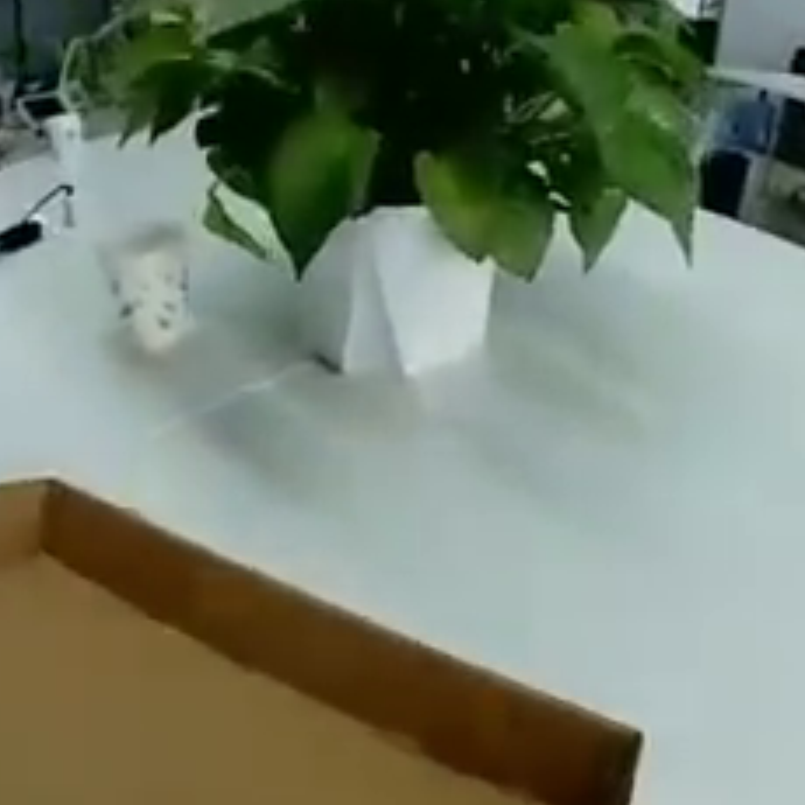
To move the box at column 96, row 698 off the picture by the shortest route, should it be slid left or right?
left
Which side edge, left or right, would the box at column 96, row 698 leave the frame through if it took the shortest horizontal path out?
left
